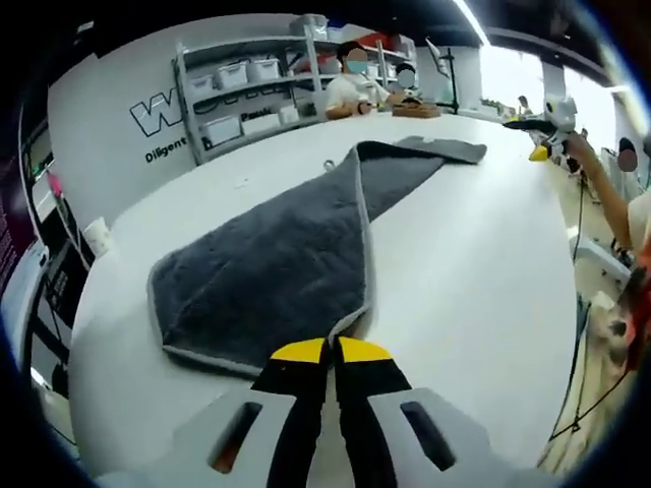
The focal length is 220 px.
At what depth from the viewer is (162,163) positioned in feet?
5.80

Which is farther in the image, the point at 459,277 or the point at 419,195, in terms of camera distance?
the point at 419,195

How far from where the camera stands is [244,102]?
2170 millimetres

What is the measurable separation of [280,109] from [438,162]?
2548 millimetres

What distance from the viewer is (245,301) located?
159 millimetres

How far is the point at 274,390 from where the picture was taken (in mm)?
61

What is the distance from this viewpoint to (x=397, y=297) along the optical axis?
0.517 feet

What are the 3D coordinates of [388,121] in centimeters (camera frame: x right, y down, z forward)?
(30.1, -63.6, 96.3)

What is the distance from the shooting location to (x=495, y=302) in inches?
5.17

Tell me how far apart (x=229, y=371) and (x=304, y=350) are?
7.7cm

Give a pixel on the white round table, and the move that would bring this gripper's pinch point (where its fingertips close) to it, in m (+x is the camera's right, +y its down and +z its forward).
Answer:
(458, 263), offset (0.120, -0.032, 0.048)

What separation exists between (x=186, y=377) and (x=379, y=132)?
2.674 feet

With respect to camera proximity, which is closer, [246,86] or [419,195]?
[419,195]

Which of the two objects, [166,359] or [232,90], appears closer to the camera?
[166,359]

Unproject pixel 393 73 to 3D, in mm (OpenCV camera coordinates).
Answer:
(1165, -3146, 2938)

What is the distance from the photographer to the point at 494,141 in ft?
1.85

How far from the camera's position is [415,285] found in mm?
164

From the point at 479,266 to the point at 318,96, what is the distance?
1945 mm
